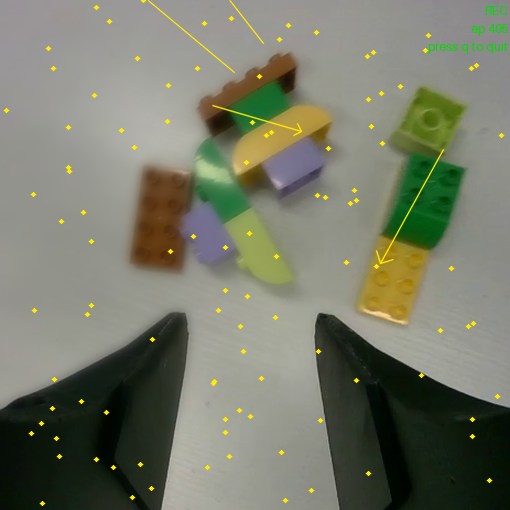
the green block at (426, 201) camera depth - 9 inches
